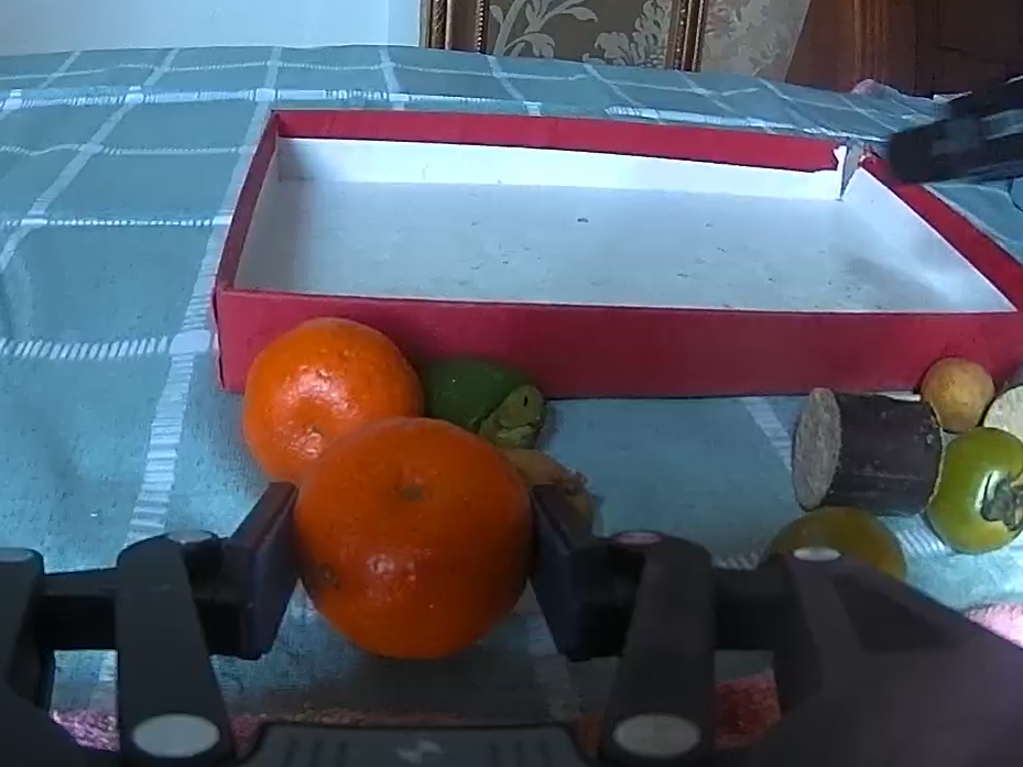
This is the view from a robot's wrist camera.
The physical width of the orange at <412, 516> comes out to 38 mm.
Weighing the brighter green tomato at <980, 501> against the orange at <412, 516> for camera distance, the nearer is the orange.
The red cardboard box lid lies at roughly 329 mm from the camera.
